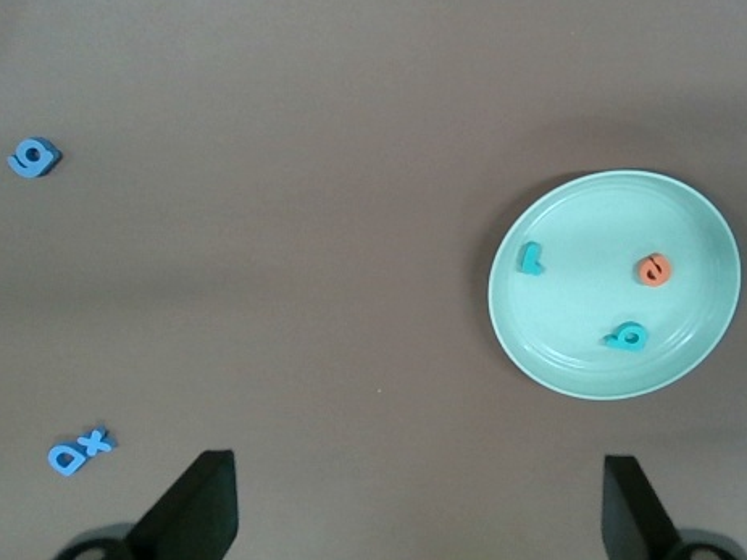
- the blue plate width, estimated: 197 mm
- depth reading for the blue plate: 525 mm
